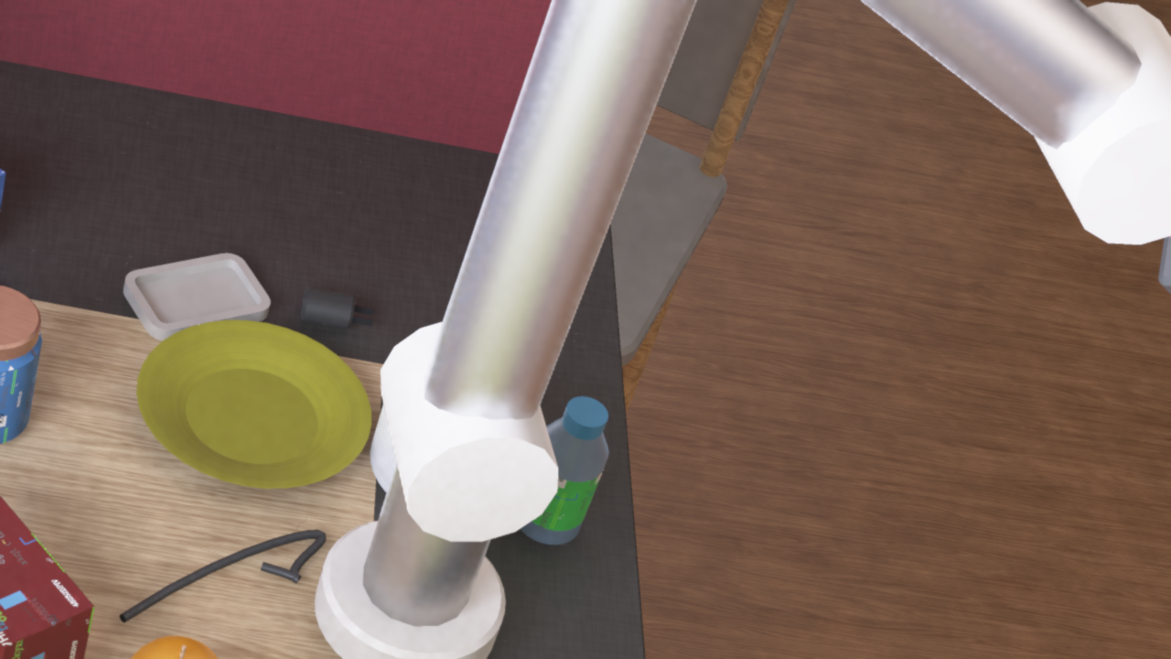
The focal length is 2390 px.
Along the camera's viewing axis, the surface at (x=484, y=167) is 202 cm out.
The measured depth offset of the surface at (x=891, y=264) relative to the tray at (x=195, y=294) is 188 cm.
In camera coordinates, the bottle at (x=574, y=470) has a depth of 167 cm.
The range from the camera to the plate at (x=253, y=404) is 174 cm.
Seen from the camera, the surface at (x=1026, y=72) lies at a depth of 131 cm.
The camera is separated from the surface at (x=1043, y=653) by 314 cm.
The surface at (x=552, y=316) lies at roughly 141 cm from the camera.
